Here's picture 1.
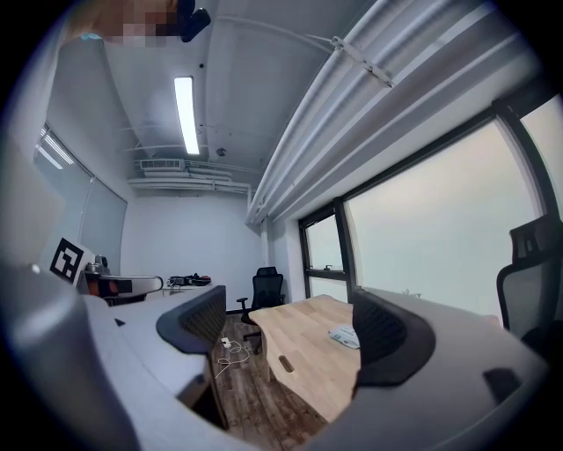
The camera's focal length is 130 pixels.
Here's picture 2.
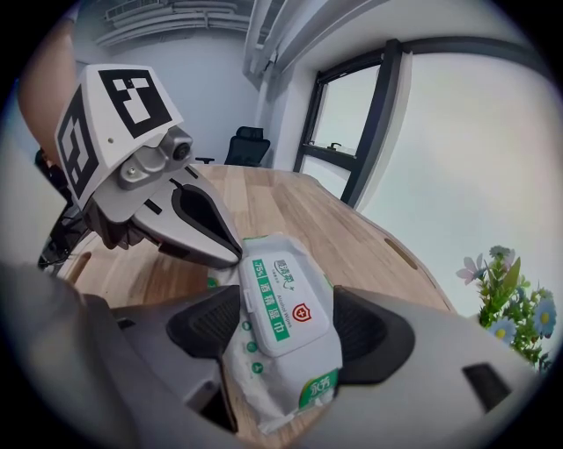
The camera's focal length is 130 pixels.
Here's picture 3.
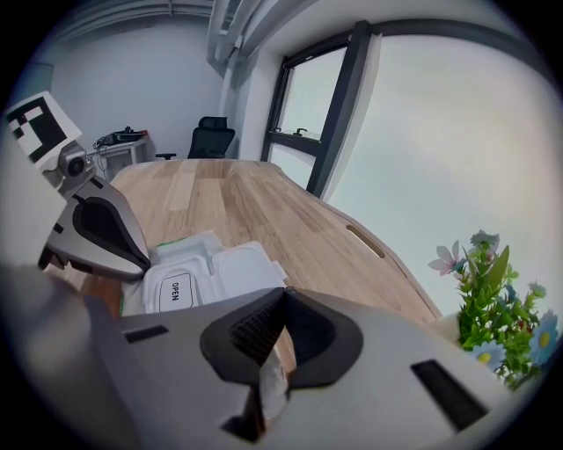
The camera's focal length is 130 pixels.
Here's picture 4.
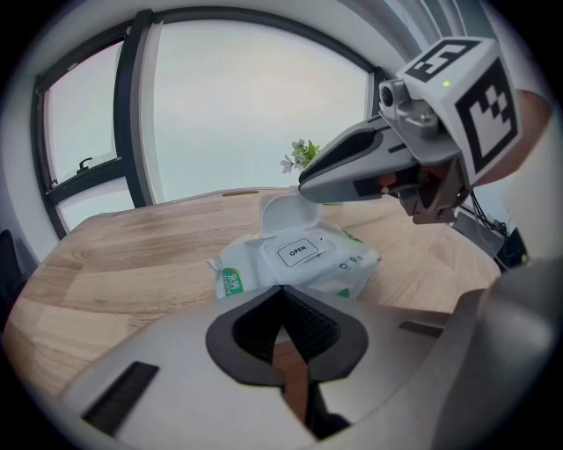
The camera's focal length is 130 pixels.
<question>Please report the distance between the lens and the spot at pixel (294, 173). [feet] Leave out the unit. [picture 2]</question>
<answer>2.4</answer>
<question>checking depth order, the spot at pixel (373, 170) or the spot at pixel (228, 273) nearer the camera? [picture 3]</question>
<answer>spot at pixel (228, 273)</answer>
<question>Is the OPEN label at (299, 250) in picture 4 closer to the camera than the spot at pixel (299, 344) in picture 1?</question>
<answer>yep</answer>
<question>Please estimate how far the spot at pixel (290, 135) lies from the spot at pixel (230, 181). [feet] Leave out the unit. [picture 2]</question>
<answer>4.0</answer>
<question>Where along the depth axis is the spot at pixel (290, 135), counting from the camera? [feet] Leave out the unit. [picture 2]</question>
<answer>4.3</answer>
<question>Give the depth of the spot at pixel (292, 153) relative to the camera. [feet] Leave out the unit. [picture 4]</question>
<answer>1.2</answer>
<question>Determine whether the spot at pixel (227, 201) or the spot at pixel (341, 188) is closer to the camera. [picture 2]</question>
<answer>spot at pixel (227, 201)</answer>
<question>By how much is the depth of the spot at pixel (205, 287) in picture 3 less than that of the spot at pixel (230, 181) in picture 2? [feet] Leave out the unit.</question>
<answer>1.2</answer>
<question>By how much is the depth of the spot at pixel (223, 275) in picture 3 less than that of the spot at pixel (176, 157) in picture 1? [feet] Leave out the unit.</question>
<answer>6.7</answer>
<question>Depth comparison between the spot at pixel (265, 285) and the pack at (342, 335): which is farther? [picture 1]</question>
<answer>spot at pixel (265, 285)</answer>
